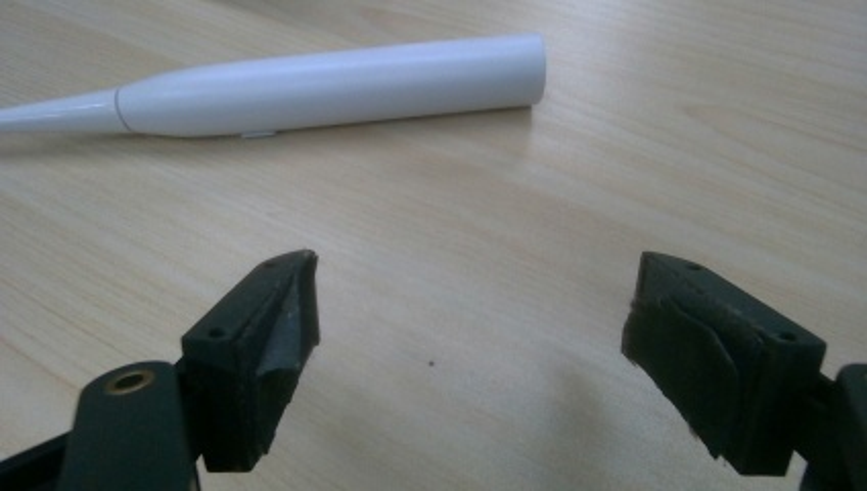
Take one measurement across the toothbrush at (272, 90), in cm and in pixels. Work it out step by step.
Actual span ≈ 2.4 cm
Edges: (269, 60), (276, 129)
Apparent span = √((276 - 269)² + (129 - 60)²) = 69 px
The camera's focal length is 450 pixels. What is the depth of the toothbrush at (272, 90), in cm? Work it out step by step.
Distance from the camera = focal length · actual span / apparent span = 450 · 2.4 / 69 = 15.7 cm
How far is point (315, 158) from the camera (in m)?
0.163
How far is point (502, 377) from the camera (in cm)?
12.4
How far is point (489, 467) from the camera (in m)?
0.113
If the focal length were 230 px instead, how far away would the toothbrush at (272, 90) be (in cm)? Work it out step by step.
Distance from the camera = focal length · actual span / apparent span = 230 · 2.4 / 69 = 8.0 cm
